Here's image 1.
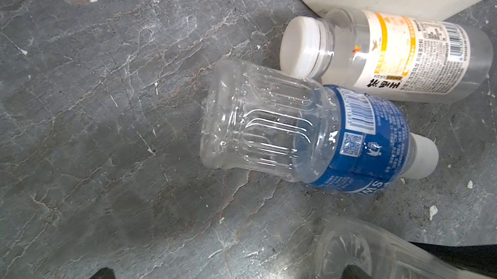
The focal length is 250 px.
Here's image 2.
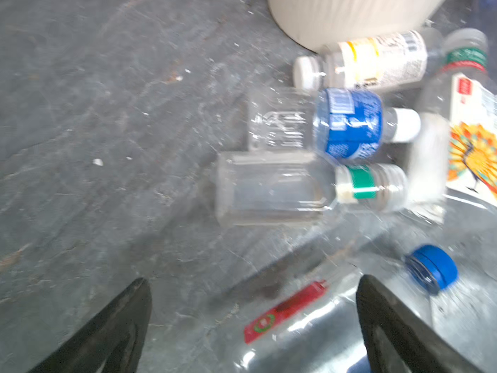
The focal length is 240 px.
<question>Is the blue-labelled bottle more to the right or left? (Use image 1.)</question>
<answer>right</answer>
